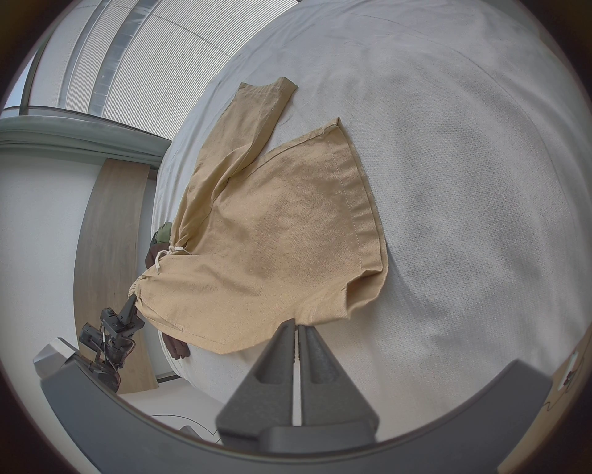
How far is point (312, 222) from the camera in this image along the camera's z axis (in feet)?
0.547

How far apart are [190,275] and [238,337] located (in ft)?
0.481

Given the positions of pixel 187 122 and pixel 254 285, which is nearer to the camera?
pixel 254 285

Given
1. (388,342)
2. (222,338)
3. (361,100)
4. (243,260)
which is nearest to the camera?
(388,342)

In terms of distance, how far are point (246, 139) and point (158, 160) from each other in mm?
1271

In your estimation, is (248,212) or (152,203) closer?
(248,212)

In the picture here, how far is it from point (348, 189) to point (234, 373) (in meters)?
0.355

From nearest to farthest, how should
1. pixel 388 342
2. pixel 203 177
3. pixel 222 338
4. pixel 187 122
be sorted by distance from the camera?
pixel 388 342 → pixel 222 338 → pixel 203 177 → pixel 187 122

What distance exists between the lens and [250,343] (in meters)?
0.151

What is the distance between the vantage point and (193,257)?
268mm

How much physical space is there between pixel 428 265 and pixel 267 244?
170 mm

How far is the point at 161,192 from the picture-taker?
73.6cm

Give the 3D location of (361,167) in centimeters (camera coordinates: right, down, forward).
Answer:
(6.3, -6.7, 13.9)

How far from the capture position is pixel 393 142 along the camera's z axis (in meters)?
0.118

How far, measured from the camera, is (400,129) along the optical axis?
4.46 inches

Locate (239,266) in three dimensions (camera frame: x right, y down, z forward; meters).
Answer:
(-0.083, 0.043, 0.227)

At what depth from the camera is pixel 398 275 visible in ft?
0.379

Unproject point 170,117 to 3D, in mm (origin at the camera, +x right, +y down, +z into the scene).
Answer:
(-895, -856, 776)

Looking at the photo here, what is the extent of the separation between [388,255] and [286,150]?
0.169 m

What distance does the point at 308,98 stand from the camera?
178 millimetres

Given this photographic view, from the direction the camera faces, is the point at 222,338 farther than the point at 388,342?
Yes

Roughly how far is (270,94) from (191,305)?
0.354 m

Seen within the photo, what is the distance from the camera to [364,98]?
0.434 feet
